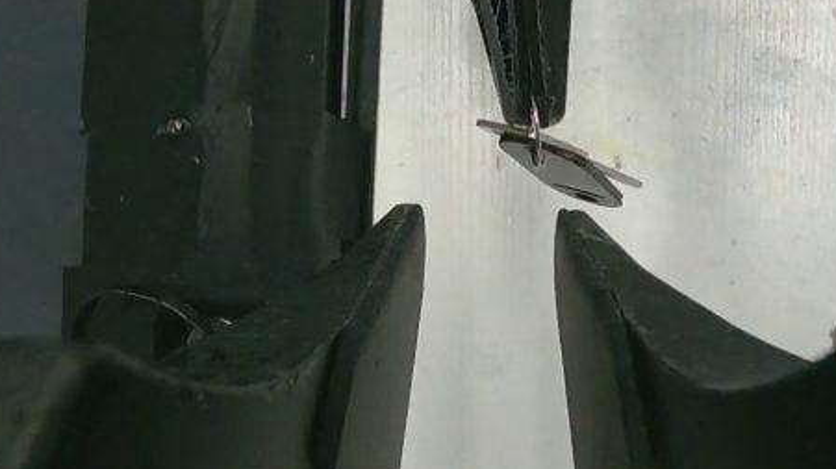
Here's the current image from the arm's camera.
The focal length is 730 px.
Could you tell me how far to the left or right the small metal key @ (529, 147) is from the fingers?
1 centimeter to the right

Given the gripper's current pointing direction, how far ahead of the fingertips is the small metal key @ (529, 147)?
About 2 centimeters

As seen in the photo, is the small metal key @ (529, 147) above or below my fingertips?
Above

